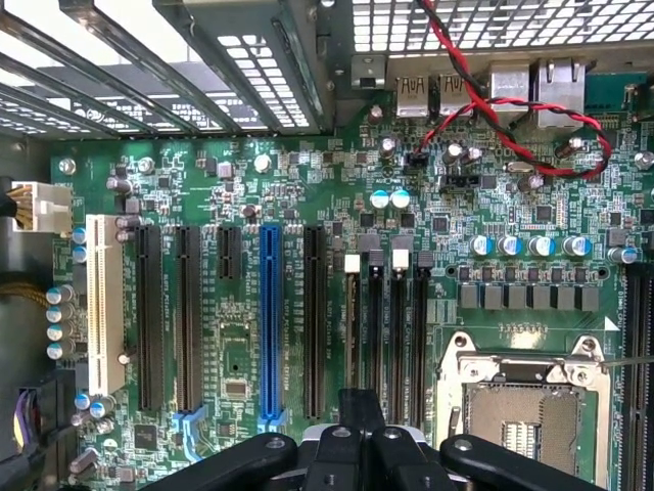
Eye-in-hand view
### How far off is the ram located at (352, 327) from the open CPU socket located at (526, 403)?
About 3.5 inches.

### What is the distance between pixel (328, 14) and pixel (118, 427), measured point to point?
About 8.4 inches.

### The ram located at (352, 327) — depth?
About 7.3 inches.

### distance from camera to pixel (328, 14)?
About 4.8 inches.

